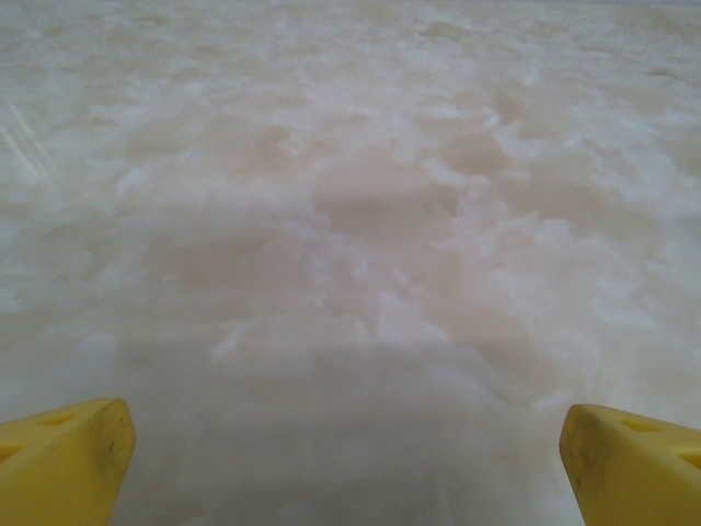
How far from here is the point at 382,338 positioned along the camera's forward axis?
0.165m

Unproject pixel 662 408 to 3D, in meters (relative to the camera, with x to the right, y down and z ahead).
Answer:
(0.114, 0.050, 0.152)

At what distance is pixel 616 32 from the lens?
1.102ft

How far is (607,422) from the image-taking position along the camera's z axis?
0.261 ft

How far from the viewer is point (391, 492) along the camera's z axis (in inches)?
5.22

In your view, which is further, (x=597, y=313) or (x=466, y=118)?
(x=466, y=118)

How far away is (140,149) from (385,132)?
132mm

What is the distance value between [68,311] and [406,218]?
147mm

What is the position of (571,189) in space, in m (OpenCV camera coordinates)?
(0.118, -0.040, 0.221)

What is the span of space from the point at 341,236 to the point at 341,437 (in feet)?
0.288

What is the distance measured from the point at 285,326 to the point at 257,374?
0.071 ft

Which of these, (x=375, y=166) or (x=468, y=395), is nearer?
(x=468, y=395)

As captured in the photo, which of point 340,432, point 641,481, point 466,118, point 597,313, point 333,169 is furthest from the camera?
point 466,118

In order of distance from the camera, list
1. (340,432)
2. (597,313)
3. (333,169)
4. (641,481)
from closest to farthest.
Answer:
1. (641,481)
2. (340,432)
3. (597,313)
4. (333,169)

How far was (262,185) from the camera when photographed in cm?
21.2

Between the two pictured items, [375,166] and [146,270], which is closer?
[146,270]

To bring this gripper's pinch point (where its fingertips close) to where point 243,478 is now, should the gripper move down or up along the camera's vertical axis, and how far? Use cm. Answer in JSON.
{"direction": "down", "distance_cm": 3.2}

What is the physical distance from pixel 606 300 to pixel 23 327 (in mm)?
232

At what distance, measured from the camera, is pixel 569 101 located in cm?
27.3

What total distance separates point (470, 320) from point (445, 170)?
3.55 inches

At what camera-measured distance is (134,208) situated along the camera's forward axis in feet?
0.656

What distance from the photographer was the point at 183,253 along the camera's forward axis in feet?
0.608

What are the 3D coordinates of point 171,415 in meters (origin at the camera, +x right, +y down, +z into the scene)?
(-0.058, 0.050, 0.144)

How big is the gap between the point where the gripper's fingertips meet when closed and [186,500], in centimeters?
7.0

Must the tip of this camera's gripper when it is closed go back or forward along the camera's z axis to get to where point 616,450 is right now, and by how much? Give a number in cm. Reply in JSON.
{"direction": "back", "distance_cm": 1.7}

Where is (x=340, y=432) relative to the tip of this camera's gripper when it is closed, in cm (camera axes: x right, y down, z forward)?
(-0.2, 2.1, 4.9)

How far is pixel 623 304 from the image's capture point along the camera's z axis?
0.179 metres
